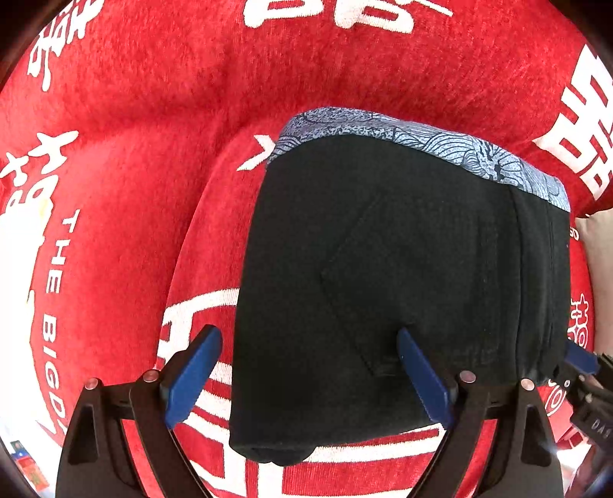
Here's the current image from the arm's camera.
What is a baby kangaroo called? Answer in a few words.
It's called a joey.
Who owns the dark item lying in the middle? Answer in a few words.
The photo can't tell us.
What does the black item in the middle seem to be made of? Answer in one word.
Fabric
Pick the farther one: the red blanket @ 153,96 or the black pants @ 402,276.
The red blanket.
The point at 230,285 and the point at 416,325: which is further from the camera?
The point at 230,285.
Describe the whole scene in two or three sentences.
A folded black garment with a patterned grey-blue band along its top edge lies on a red cloth printed with white characters and lettering. Dark gripper fingers with blue pads reach in from the bottom of the view. A pale patch and part of a light-coloured object can be seen at the sides.
